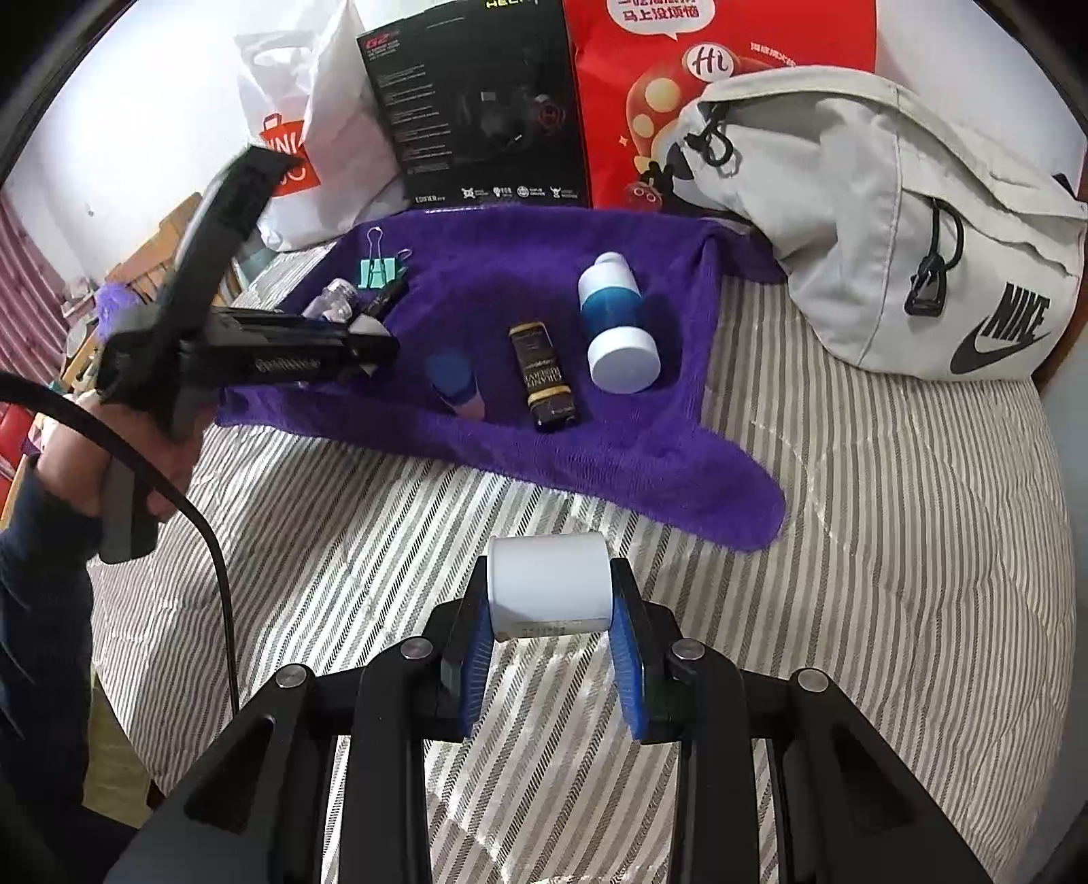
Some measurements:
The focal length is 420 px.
To fit around the white cylinder at (549, 584), the fingers should spread 3 centimeters.
Measured in 3D, the distance from the black case at (500, 117) to the striped bedspread at (889, 557) is 44 centimeters.
Measured from the camera, the black case is 28 centimeters away.
